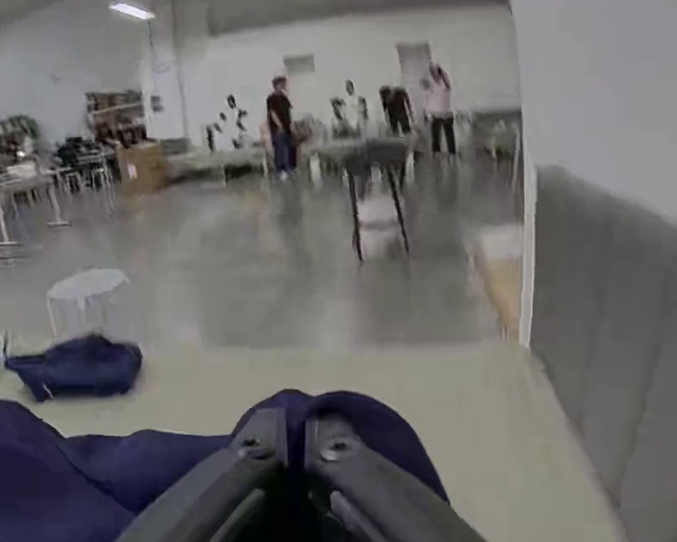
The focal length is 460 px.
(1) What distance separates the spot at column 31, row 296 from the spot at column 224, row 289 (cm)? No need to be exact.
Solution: ~149 centimetres
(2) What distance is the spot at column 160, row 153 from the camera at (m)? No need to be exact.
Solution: I'd estimate 7.56 metres.
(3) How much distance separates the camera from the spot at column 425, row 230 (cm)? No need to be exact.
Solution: 376 centimetres.
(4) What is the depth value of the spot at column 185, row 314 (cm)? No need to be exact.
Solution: 248 centimetres or so.
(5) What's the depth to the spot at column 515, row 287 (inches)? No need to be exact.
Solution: Looks like 94 inches.
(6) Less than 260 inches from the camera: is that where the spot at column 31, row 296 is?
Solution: Yep
